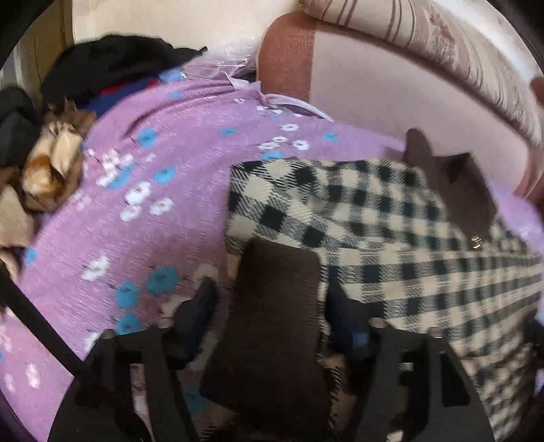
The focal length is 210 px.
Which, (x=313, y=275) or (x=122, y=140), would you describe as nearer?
(x=313, y=275)

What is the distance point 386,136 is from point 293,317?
13.22 inches

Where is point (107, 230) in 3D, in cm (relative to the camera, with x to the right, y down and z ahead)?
(-14.5, 0.2, 14.5)

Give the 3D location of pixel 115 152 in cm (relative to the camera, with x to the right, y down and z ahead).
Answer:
(-20.1, -9.7, 20.3)

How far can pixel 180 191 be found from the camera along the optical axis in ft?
0.574

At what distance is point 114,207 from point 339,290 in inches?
7.97

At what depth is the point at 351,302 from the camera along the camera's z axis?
9.0 cm

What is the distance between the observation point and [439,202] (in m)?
0.154

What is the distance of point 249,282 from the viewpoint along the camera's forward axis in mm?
98

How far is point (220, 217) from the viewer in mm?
161

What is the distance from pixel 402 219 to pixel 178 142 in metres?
0.248

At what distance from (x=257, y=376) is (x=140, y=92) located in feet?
1.296

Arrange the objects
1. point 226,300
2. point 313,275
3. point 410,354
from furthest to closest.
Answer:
1. point 226,300
2. point 313,275
3. point 410,354

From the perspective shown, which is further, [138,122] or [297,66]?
[297,66]

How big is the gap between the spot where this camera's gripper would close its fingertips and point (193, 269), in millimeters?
52

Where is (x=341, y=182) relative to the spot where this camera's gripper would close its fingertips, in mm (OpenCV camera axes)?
(54, -69, 20)

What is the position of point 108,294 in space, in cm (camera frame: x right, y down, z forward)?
(-11.8, 4.9, 11.3)

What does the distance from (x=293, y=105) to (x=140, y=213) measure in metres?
0.297

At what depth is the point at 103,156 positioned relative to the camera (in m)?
0.199

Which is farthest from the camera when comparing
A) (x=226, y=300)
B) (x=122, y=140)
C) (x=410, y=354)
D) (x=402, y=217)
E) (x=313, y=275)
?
(x=122, y=140)

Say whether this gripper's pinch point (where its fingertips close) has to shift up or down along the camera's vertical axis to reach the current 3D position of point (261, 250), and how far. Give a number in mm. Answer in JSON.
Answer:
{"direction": "up", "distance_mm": 23}

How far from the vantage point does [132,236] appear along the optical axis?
0.144 metres

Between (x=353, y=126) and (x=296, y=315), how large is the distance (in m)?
0.351

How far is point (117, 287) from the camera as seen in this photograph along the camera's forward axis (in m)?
0.117

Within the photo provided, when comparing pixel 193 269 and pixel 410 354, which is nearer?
pixel 410 354

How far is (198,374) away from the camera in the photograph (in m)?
0.091

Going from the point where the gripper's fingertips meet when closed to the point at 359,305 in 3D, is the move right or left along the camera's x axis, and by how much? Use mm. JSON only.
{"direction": "right", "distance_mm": 43}
